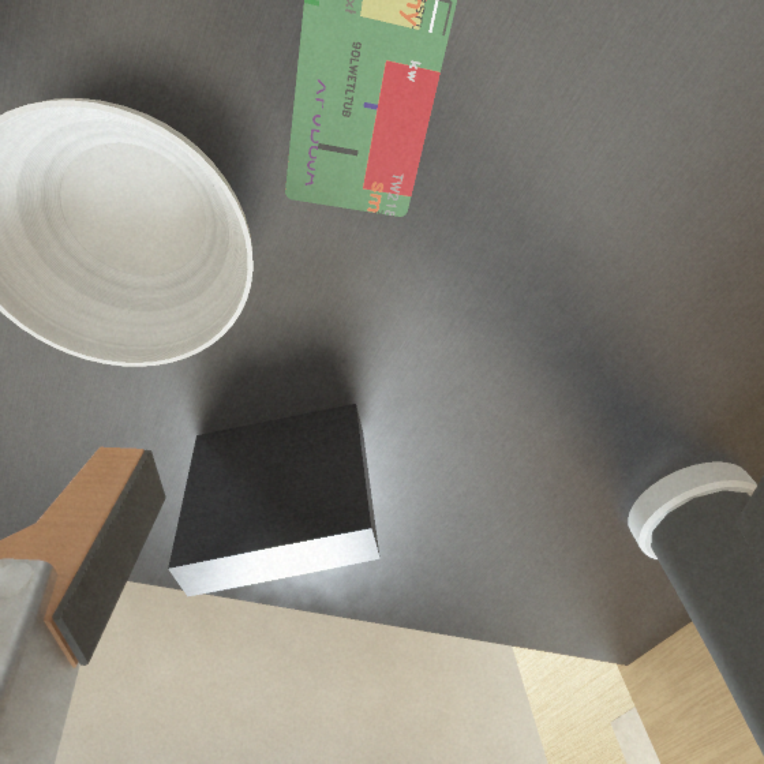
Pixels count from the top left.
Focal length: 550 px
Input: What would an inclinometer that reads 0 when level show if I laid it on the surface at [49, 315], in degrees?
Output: 72 deg
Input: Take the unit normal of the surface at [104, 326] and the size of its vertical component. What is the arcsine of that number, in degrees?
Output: 25 deg
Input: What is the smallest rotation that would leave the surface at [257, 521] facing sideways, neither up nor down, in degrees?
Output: 0 deg
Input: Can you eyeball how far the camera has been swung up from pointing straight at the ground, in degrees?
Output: 38 deg
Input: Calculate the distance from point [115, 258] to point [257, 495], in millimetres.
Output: 125 millimeters
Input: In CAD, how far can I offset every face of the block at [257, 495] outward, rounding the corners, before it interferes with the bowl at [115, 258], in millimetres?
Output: 79 millimeters
